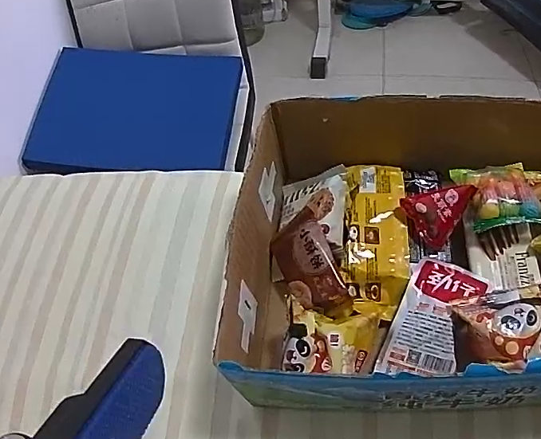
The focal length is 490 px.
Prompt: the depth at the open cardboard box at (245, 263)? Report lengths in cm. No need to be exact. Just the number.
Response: 38

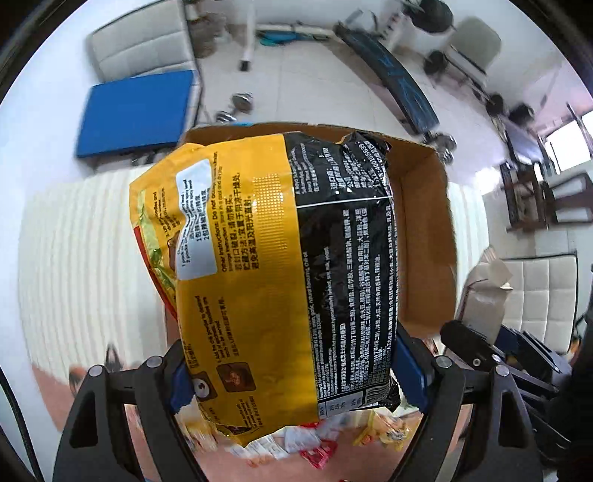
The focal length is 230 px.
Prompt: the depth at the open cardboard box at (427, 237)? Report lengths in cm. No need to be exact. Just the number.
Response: 32

